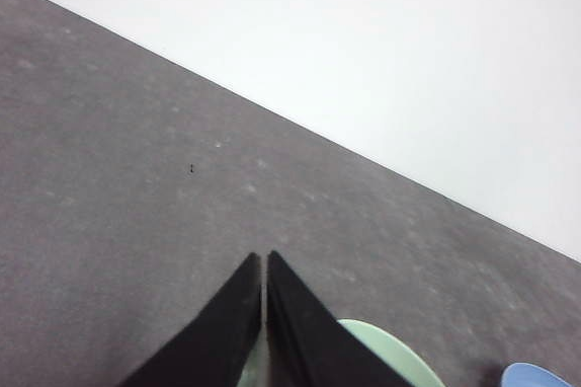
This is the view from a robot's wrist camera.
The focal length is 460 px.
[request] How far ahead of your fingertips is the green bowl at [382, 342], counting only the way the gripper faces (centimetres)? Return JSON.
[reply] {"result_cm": 18.1}
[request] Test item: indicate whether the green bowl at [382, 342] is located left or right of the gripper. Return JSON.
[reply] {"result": "right"}
